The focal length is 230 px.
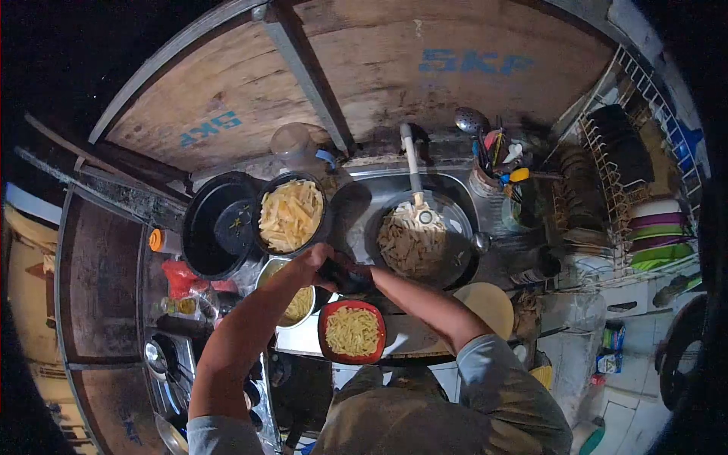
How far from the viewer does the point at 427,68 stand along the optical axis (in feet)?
1.340

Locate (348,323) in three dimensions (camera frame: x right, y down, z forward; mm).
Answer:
(-37, 231, 593)

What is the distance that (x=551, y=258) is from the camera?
0.530m

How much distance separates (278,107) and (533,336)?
38.50 inches

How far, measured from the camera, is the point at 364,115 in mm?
580

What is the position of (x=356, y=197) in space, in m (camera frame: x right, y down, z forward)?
(-0.018, -0.130, 0.764)

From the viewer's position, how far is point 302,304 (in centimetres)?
63.5

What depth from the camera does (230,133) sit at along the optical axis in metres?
0.596

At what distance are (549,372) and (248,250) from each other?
56.96 inches

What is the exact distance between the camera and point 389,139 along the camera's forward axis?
0.717 metres

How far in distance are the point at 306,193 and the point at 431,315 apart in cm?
45.0

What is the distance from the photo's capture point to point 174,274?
2.441 feet

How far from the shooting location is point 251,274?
88.1 centimetres

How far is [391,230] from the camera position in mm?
726

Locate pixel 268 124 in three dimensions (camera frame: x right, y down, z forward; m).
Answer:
(-0.268, -0.324, 0.579)

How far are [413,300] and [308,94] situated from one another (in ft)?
1.586

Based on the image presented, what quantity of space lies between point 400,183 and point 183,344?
1.078m
